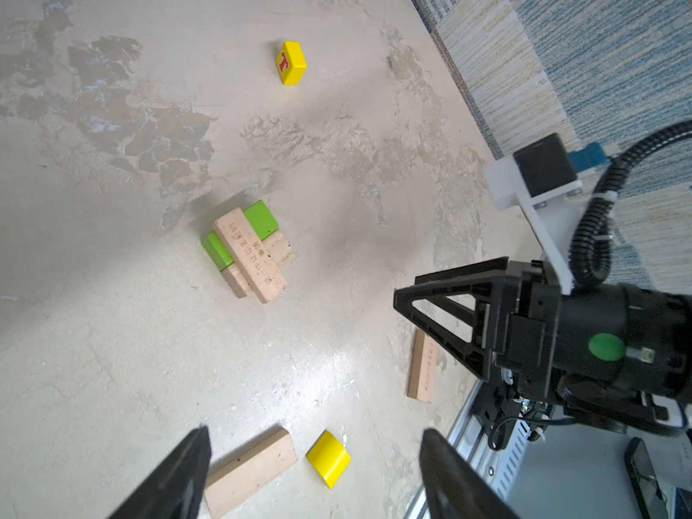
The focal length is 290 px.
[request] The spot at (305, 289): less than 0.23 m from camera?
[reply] No
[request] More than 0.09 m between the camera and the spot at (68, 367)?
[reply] Yes
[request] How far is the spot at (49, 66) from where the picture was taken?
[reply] Approx. 0.206 m
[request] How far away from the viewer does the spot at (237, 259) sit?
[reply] Approx. 0.229 m
